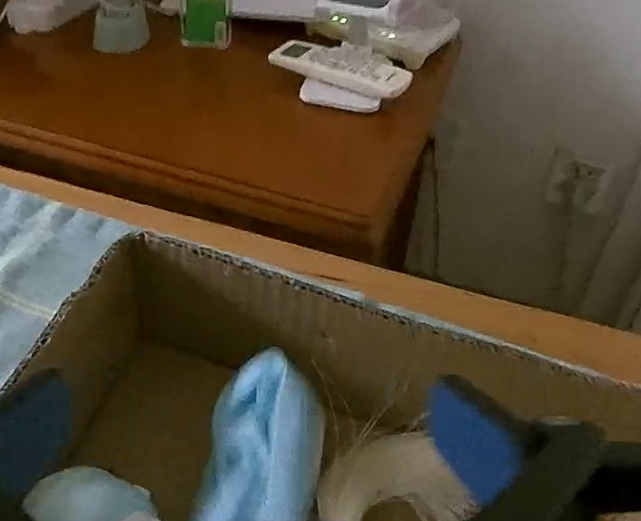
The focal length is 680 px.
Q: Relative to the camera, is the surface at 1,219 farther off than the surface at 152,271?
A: yes
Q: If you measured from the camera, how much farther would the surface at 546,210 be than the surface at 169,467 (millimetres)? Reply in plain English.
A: 655 mm.
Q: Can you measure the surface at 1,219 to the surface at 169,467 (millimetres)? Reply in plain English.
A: It comes to 203 mm.
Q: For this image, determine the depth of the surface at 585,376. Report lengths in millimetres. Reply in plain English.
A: The depth is 229 mm.
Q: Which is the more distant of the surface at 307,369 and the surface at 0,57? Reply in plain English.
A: It would be the surface at 0,57.
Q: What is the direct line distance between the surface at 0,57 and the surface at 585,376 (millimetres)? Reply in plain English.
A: They're about 653 mm apart.
